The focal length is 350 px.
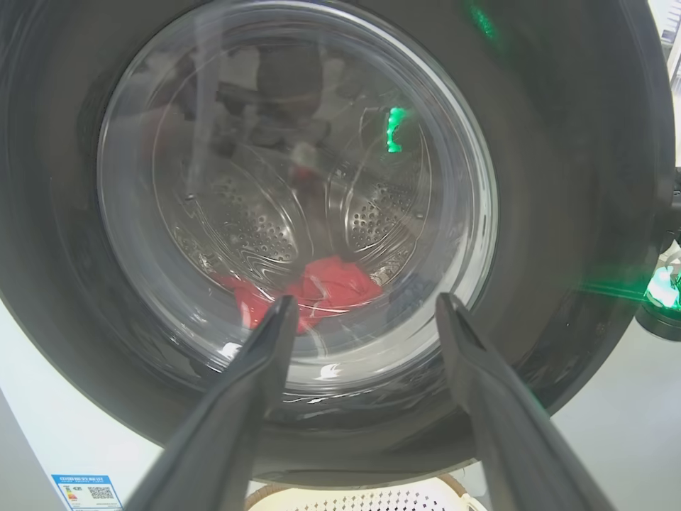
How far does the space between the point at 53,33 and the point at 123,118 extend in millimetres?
66

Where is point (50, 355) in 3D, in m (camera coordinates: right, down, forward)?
(-0.248, 0.086, 0.301)

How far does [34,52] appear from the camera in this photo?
0.708 feet

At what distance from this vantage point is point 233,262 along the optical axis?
0.394 meters

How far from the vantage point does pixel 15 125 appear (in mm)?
233

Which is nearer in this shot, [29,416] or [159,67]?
[159,67]

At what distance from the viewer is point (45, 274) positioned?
0.909 ft

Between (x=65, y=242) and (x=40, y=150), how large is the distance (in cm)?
7.0

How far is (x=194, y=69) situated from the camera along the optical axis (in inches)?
10.69

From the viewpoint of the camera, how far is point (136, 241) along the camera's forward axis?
316 millimetres

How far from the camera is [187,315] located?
1.124ft

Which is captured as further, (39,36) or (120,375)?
(120,375)

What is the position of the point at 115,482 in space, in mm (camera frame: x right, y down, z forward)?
(-275, 278, 415)

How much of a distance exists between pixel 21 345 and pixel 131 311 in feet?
0.386

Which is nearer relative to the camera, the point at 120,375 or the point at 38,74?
the point at 38,74

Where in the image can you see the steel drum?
(253,235)

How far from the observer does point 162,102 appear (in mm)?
280

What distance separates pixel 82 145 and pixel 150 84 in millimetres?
68

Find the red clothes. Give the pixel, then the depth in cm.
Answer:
[330, 284], 39.9 cm

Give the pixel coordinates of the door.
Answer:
(587, 212)
